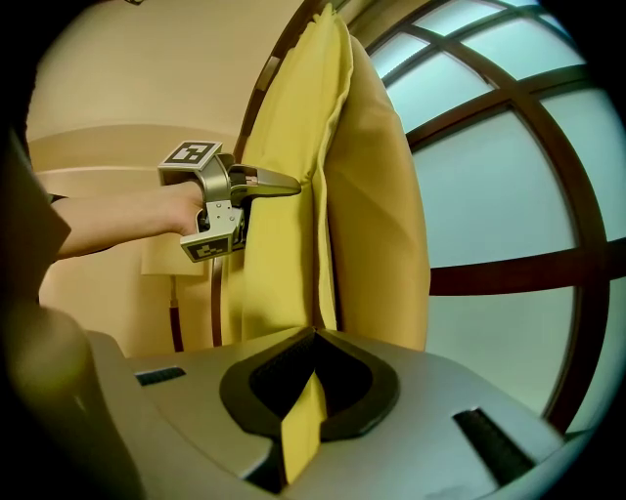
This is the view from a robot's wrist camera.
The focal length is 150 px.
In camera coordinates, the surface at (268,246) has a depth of 16.9 cm.
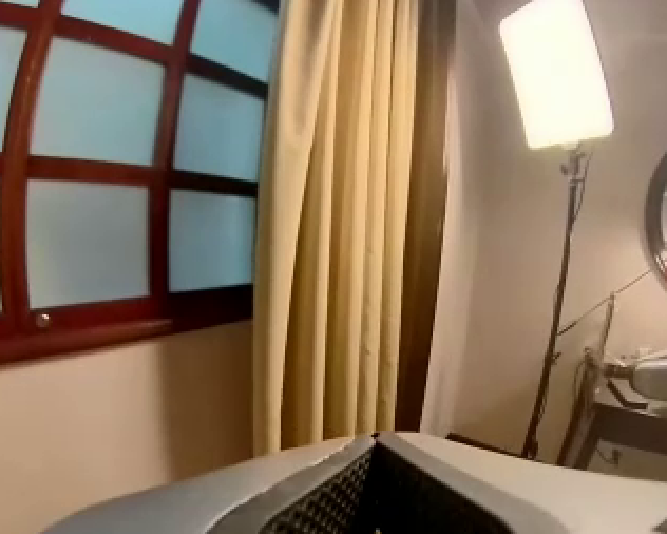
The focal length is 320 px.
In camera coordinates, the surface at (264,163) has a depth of 61.7 cm.
